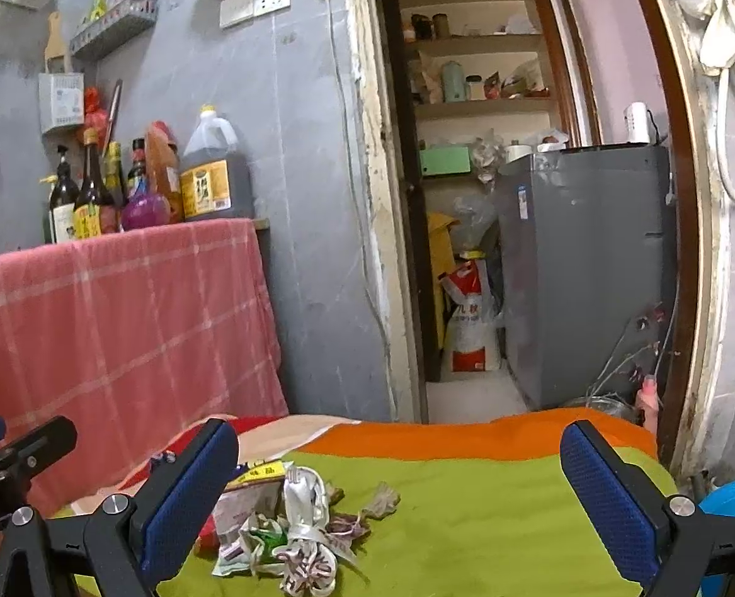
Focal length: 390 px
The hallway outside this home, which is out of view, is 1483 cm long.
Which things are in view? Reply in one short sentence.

In view are gripper fingers, a multicoloured cloth, crumpled packaging, a pink checked cloth, bottles, a large jug, shelves and a grey appliance.

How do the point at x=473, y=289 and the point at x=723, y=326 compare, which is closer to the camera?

The point at x=723, y=326

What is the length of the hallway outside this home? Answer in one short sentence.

The hallway is 1483 cm long.

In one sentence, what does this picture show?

A two-fingered gripper hovers over a colourful cloth with a small pile of crumpled items, in a home with bottles along one wall and a doorway leading to shelves and a grey appliance.

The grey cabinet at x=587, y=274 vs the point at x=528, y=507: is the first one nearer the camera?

No

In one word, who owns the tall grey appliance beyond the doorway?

Unknown

